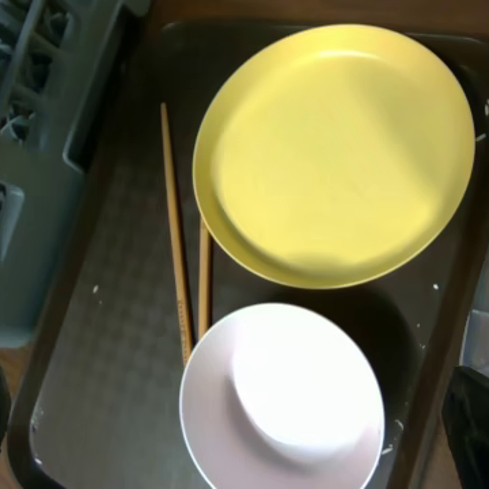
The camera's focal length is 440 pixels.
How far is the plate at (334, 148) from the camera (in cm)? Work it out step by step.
True span ≈ 18.6 cm
Edge pixels: (194, 156), (473, 156)
Apparent span = 473 - 194 = 279 px
Distance = focal length · true span / apparent span = 440 · 18.6 / 279 = 29.3 cm
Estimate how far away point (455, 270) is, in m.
0.268
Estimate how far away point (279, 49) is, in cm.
32.3
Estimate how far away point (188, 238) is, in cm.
34.4
